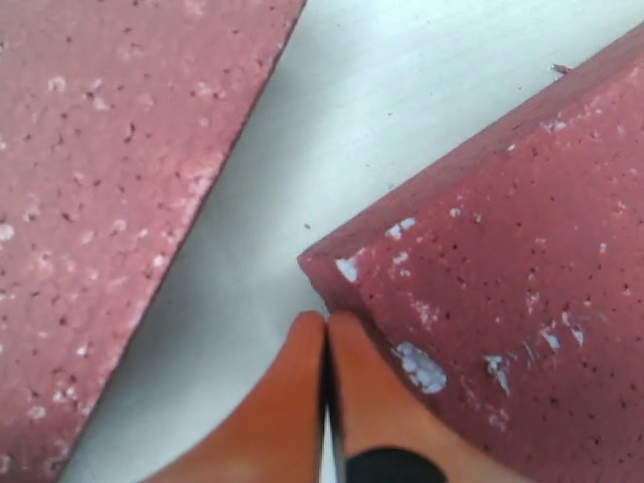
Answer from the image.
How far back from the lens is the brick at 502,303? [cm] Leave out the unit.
12.0

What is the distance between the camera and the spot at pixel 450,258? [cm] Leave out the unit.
11.6

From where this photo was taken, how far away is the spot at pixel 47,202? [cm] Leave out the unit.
9.6

